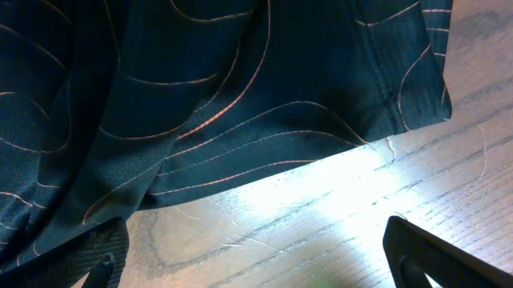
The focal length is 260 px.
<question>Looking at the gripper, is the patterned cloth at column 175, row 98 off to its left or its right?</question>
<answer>Left.</answer>
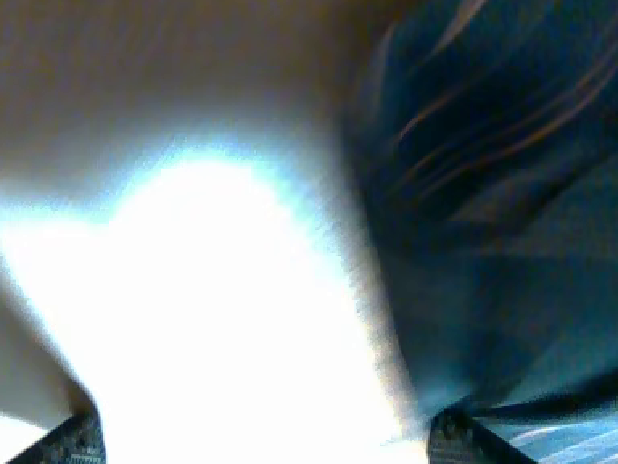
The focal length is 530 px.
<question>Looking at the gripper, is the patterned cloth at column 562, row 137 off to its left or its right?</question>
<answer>Right.</answer>
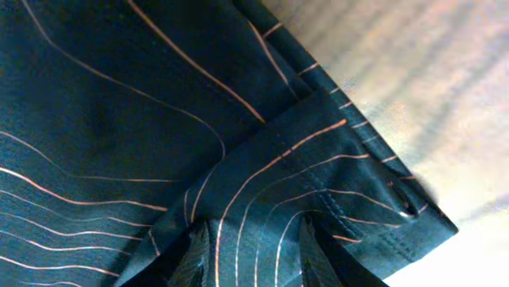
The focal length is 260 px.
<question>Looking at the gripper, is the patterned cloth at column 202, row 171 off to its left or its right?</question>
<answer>Left.</answer>
